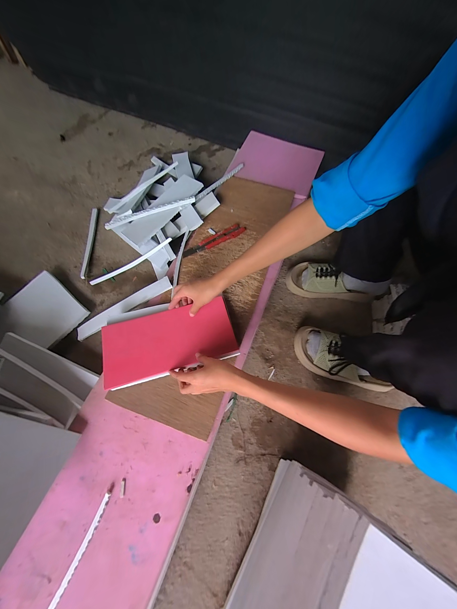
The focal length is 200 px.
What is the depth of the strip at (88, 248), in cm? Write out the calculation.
Edges: (96, 208), (83, 279)
Physical span parallel to the image plane ≈ 22.5 cm
Apparent span = sqrt((96 - 83)^2 + (279 - 208)^2) = 72 px
Depth = focal length * physical span / apparent span = 200 * 22.5 / 72 = 62.5 cm
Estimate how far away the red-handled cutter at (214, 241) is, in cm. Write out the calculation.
Edges: (182, 257), (245, 226)
Physical span parallel to the image plane ≈ 19.2 cm
Apparent span = sqrt((245 - 182)^2 + (257 - 226)^2) = 70 px
Depth = focal length * physical span / apparent span = 200 * 19.2 / 70 = 54.9 cm
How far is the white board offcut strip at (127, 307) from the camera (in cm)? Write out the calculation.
Edges: (77, 339), (171, 286)
Physical span parallel to the image plane ≈ 27.2 cm
Apparent span = sqrt((171 - 77)^2 + (339 - 286)^2) = 108 px
Depth = focal length * physical span / apparent span = 200 * 27.2 / 108 = 50.4 cm
